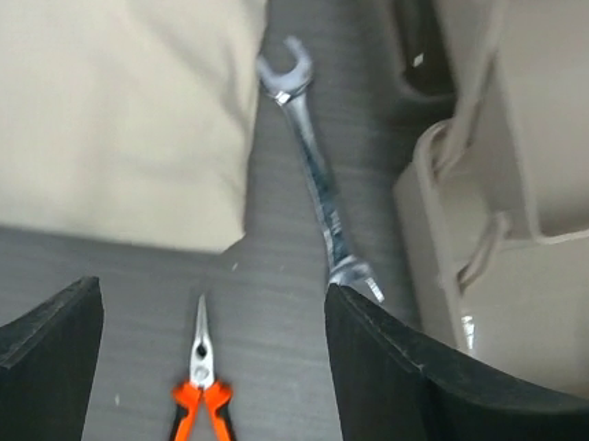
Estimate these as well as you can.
One statement says the cream cloth located at (74, 89) is right of the image centre; another says it is left. Which should be accepted, the first or the second? the second
If something is placed just right of the silver wrench located at (349, 269) in the picture, is it on the side of the silver wrench located at (349, 269) that faces the pliers located at (202, 386)? no
If a reach ended at the silver wrench located at (349, 269) instead of the pliers located at (202, 386), which way must the arm go to fix it, left or right? left
